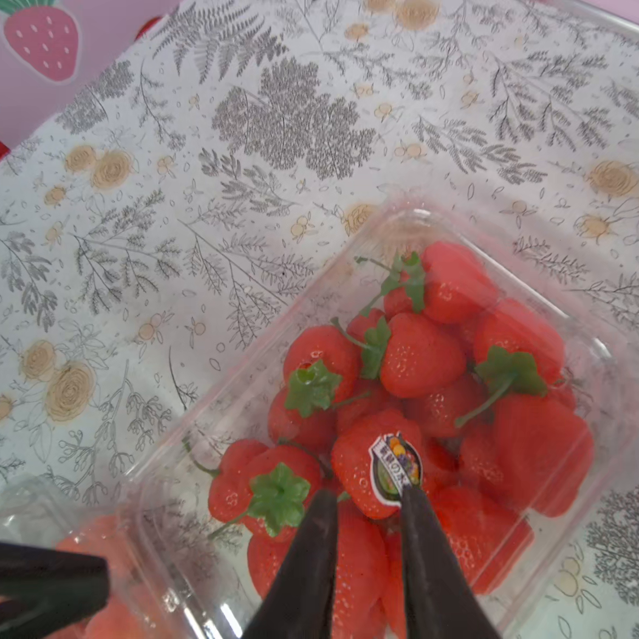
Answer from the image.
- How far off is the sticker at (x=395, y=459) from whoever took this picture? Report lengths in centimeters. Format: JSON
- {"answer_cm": 13.4}
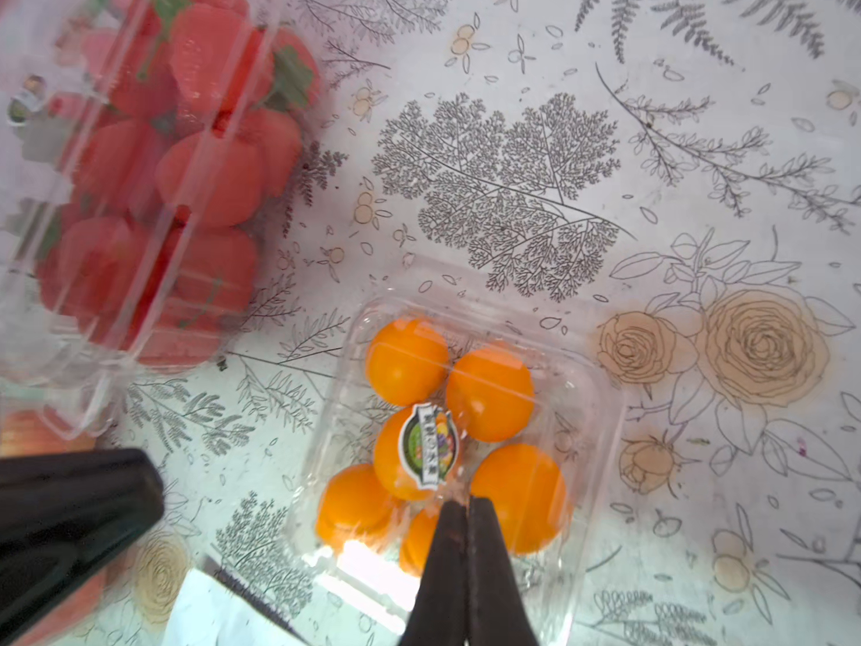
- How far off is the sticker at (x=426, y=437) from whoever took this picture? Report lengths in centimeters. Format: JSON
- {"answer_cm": 12.9}
